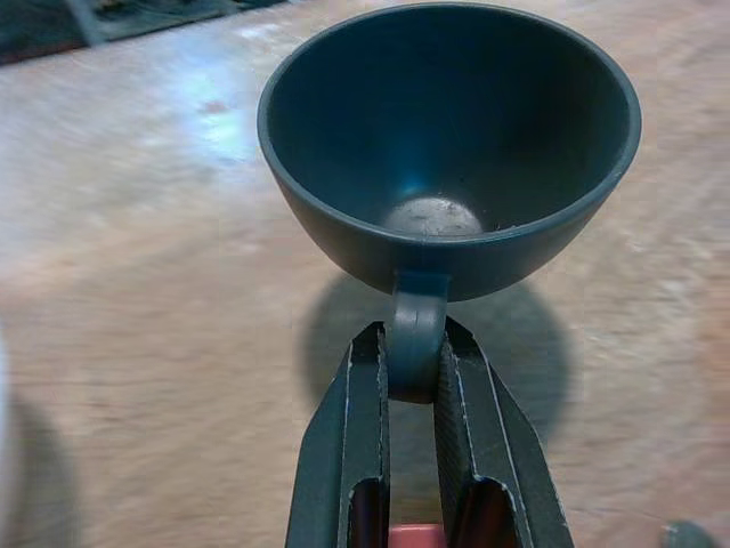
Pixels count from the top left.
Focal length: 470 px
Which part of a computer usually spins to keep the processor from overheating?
The cooling fan
the depth at the dark cup at [447, 143]? Answer in centimetres. Digits only.
16.3
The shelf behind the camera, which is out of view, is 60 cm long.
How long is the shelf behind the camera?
60 cm
Along the viewing direction, how far away is the spot at [179, 201]? Answer in centimetres. Digits only.
21.7
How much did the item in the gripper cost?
Can't tell from the photo.
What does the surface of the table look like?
It has a mottled, streaky pattern in beige and light brown tones.
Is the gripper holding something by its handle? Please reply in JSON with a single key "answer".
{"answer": "yes"}
